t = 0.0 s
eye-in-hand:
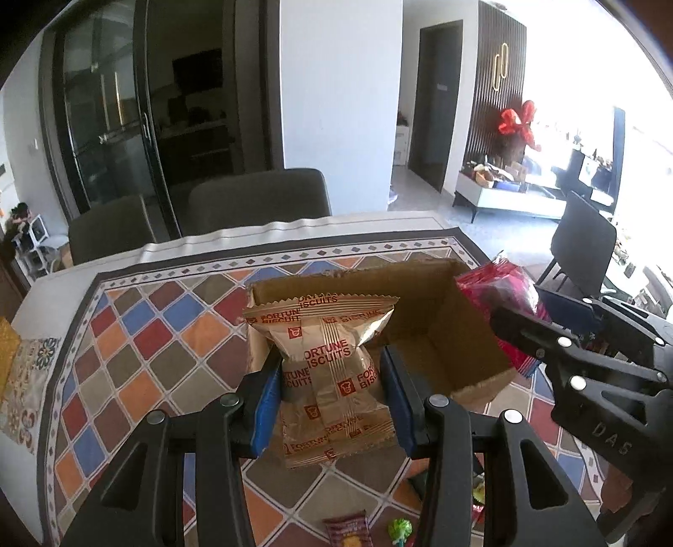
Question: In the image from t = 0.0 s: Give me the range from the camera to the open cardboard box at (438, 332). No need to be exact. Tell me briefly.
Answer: Estimated at 0.33 m.

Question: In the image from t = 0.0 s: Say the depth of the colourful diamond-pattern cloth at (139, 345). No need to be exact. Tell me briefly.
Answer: Approximately 0.34 m.

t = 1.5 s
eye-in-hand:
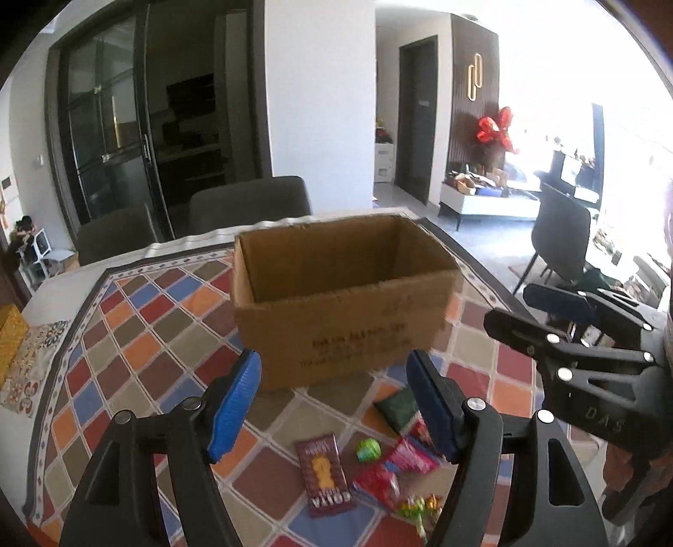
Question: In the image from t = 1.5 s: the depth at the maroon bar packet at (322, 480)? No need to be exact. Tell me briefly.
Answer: Approximately 0.21 m.

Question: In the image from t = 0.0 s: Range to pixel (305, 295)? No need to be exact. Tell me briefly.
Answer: It's roughly 0.25 m from the lens.

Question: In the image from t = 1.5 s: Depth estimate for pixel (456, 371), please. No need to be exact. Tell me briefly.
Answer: It's 0.31 m away.

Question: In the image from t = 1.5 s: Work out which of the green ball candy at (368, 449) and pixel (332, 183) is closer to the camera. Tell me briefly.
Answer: I'd say the green ball candy at (368, 449).

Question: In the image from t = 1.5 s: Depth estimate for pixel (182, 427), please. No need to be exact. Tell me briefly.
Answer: Estimated at 0.07 m.

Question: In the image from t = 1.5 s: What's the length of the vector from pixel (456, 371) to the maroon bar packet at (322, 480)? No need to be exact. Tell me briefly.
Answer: ~0.22 m

